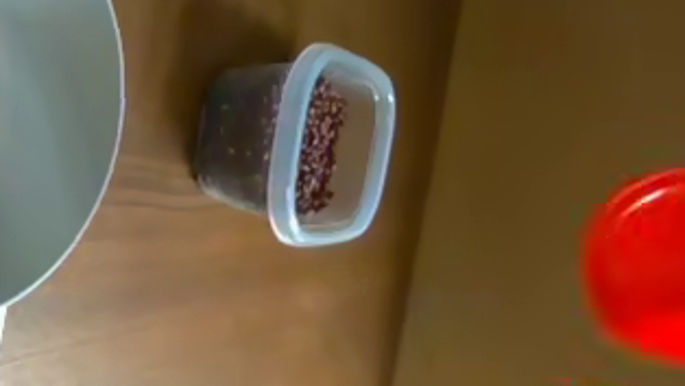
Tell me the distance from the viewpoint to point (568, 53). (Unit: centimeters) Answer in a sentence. Point (568, 53) appears at a camera distance of 89.1 centimeters.
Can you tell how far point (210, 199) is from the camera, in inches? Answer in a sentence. Point (210, 199) is at a depth of 17.8 inches.
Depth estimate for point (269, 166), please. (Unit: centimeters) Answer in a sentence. The estimated depth of point (269, 166) from the camera is 39.0 centimeters.
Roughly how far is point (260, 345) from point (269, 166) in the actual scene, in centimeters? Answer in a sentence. As the crow flies, point (260, 345) to point (269, 166) is 22.0 centimeters.
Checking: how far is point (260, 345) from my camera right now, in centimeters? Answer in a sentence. The camera is separated from point (260, 345) by 56.2 centimeters.
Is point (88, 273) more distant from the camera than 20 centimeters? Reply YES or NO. YES.
